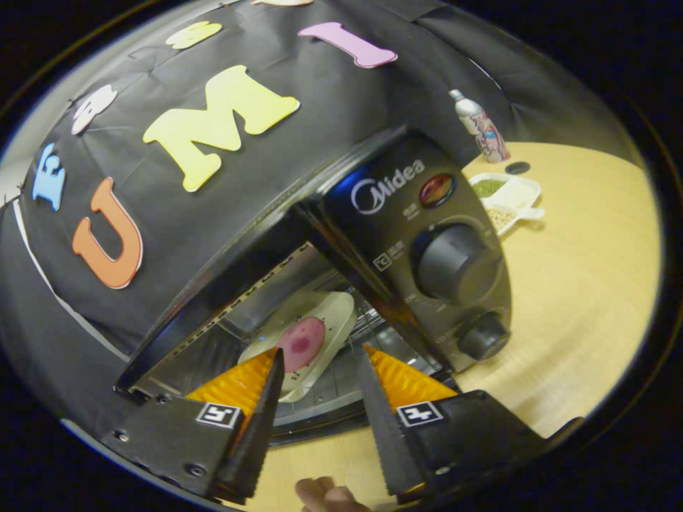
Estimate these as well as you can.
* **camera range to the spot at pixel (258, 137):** 16.1in
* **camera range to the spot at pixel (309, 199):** 2.8in
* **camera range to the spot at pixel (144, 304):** 17.7in
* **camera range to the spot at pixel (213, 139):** 15.1in
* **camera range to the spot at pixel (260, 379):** 3.6in
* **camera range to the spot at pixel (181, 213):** 16.5in
